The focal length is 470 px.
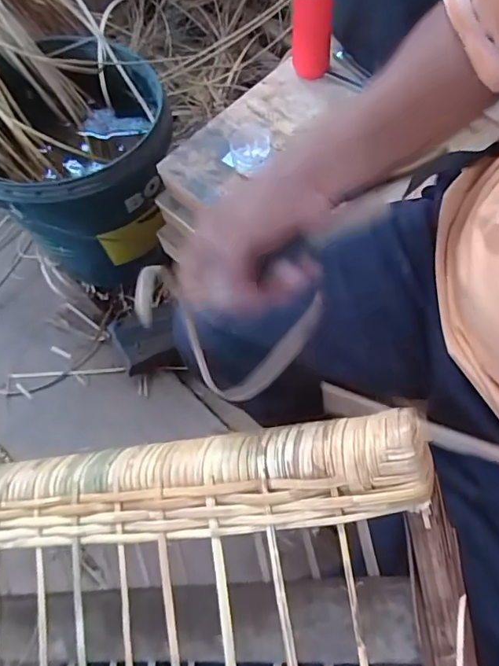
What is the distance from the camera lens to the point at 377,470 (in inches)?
12.68

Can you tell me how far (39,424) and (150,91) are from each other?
0.568 metres

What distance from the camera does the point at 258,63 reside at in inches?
40.70

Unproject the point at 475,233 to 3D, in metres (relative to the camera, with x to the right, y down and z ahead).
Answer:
(0.177, -0.079, 0.336)

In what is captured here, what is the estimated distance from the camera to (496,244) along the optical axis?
11.89 inches

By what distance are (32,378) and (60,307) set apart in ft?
0.428

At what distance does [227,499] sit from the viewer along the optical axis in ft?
1.212

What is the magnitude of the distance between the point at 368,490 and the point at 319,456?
39 mm

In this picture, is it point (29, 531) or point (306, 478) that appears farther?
point (29, 531)

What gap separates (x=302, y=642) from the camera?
16.01 inches

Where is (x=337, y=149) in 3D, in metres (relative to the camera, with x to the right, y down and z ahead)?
(0.071, -0.145, 0.343)

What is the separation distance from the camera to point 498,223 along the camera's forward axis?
0.294 meters

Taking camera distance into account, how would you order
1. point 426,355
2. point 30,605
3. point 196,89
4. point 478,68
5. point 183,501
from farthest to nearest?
point 196,89 → point 30,605 → point 426,355 → point 183,501 → point 478,68

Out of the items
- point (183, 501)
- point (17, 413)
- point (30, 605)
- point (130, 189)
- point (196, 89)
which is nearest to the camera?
point (183, 501)

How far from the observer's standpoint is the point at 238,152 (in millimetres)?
586

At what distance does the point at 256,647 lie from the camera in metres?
0.426

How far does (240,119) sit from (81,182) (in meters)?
0.231

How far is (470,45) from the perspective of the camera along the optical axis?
29.1 centimetres

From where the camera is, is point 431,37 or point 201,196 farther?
point 201,196

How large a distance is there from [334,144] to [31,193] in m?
0.448

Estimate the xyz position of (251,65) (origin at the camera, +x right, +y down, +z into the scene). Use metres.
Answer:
(0.012, -0.640, 1.040)

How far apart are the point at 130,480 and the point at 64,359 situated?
0.518m

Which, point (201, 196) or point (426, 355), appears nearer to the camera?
point (426, 355)
